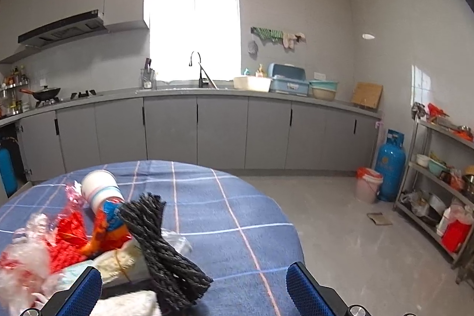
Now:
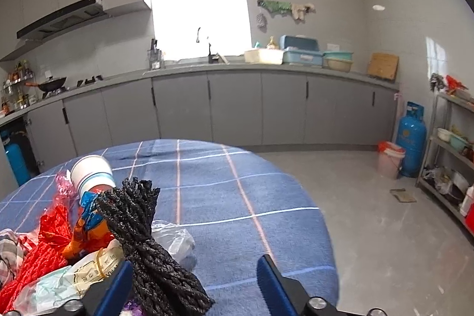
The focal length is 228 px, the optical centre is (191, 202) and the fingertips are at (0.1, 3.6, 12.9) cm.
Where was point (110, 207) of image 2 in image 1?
[130, 214]
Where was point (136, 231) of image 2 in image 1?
[152, 232]
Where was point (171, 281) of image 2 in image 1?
[180, 267]
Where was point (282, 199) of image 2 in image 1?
[263, 216]
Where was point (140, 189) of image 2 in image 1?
[154, 202]
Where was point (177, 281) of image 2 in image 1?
[184, 266]
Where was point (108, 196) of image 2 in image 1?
[127, 206]
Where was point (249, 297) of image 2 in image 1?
[239, 286]
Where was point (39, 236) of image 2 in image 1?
[57, 237]
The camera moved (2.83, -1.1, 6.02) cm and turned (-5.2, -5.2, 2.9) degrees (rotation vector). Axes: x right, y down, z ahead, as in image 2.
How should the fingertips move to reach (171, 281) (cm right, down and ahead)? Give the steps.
Match in image 1: (180, 267)
Lens distortion: small
Corrected for the turn = (180, 267) rotated by (5.2, 5.2, -2.9) degrees = (203, 245)
Shift in y = 245 - 281 = -36 px
Pixels from centre = 245 - 202 = 43 px
Depth = (focal length × move down - pixels from centre × move ahead) / shift = (228 × (-1.1) - 43 × 6.02) / (-36) = (-250.8 - 258.86) / (-36) = -509.66 / (-36) = 14.2 cm
Right of the camera ≈ -1.3 cm
Down from the camera ≈ 5.2 cm
Offset = (right, down, depth) - fingertips = (-1.3, 5.2, 14.2) - (0.1, 3.6, 12.9) = (-1.4, 1.6, 1.3) cm
Would the fingertips close on that exact spot? no
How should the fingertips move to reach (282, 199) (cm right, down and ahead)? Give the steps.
Match in image 1: (263, 216)
Lens distortion: small
Corrected for the turn = (263, 216) rotated by (5.2, 5.2, -2.9) degrees = (287, 191)
Shift in y = 191 - 199 = -8 px, too small to triangulate
Estimated depth ≈ 27.7 cm
Right of the camera ≈ 11.6 cm
Down from the camera ≈ -0.3 cm
Offset = (right, down, depth) - fingertips = (11.6, -0.3, 27.7) - (0.1, 3.6, 12.9) = (11.5, -3.9, 14.8) cm
Would the fingertips close on that exact spot? no
